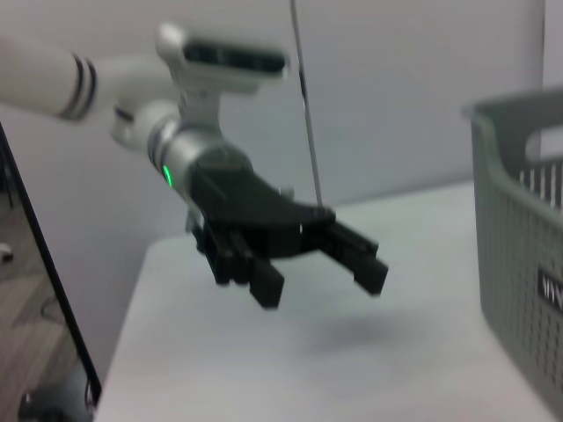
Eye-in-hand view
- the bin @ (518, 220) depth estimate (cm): 35.6
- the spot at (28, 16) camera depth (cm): 64.9
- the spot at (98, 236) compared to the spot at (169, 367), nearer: spot at (169, 367)
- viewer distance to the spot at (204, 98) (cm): 43.5
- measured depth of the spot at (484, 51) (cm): 71.5
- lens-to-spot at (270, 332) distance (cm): 50.7
